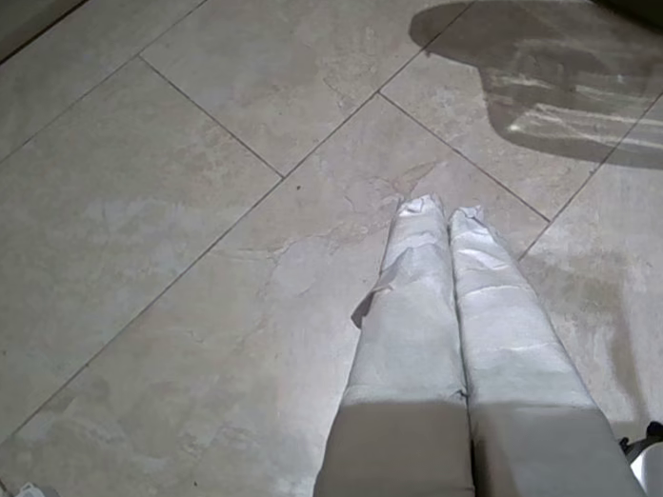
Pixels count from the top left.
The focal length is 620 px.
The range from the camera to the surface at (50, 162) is 98.8 centimeters.
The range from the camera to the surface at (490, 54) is 100.0 centimeters.
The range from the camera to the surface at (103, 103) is 102.1 centimeters.
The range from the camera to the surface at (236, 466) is 79.8 centimeters.
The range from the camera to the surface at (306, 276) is 88.5 centimeters.
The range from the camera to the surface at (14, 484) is 81.7 centimeters.
